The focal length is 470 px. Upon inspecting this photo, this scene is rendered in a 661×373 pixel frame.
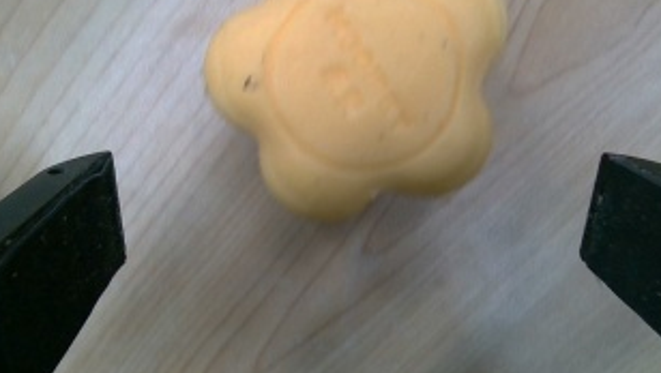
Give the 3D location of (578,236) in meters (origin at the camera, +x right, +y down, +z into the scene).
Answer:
(0.069, 0.014, 0.135)

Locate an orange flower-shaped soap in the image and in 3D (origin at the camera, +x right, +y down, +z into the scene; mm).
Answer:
[359,65], at (5, -23, 88)

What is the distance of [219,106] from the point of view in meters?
0.098

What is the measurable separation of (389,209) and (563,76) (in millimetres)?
58

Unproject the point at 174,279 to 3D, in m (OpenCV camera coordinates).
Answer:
(-0.046, 0.028, 0.137)

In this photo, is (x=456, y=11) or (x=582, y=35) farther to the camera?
(x=582, y=35)

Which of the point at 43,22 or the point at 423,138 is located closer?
the point at 423,138

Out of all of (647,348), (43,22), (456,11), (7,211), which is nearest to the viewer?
(7,211)

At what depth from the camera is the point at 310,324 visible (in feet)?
0.459

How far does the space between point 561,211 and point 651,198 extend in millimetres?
57

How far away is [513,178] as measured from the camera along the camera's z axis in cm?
13.1

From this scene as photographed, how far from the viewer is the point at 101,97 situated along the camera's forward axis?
125 millimetres

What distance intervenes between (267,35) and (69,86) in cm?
7.0

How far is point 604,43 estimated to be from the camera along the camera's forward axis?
0.404 ft

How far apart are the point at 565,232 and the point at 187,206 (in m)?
0.107

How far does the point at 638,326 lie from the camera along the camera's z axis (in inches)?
5.53

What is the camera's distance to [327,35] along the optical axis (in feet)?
0.287

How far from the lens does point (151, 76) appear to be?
0.124 m
